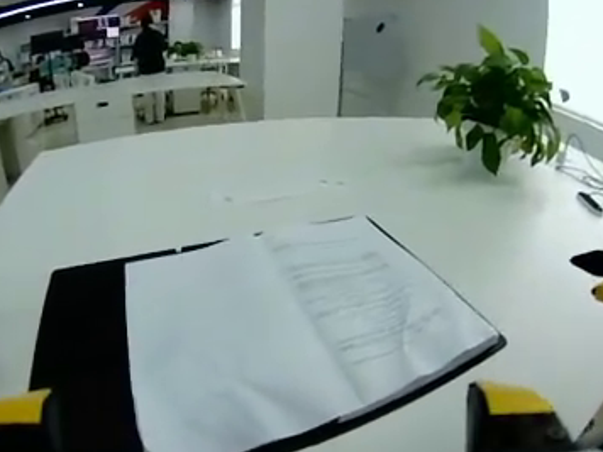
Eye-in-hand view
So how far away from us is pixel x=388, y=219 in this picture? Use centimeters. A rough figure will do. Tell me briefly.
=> From the lens, pixel x=388, y=219 is about 59cm away.
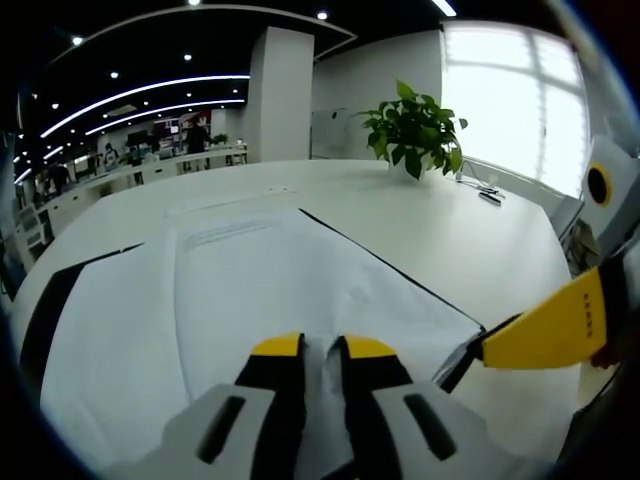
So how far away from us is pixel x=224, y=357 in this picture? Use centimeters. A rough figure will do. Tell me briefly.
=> From the lens, pixel x=224, y=357 is about 10cm away.
